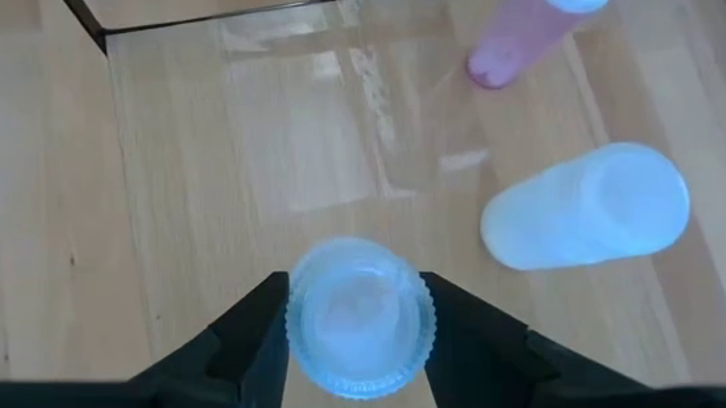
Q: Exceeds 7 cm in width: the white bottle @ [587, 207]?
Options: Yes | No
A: No
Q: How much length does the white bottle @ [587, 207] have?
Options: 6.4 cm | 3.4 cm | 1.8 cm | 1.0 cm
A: 6.4 cm
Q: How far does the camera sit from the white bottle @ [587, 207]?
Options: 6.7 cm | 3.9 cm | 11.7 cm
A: 11.7 cm
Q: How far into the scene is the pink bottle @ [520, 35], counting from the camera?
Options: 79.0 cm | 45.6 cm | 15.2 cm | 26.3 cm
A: 15.2 cm
